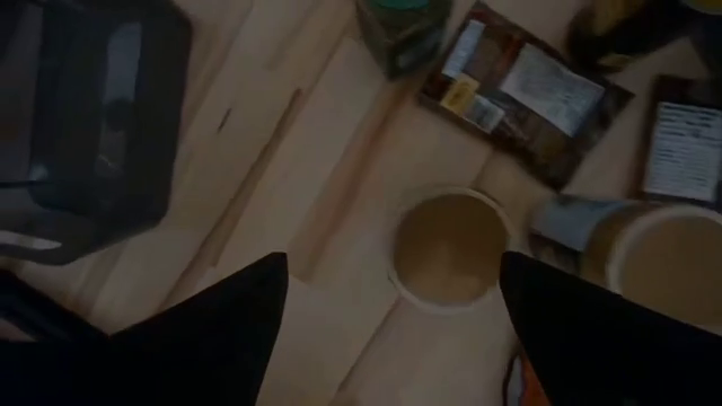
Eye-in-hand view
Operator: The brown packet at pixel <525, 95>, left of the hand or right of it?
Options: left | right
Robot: right
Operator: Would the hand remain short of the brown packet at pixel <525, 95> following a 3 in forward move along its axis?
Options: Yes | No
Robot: Yes
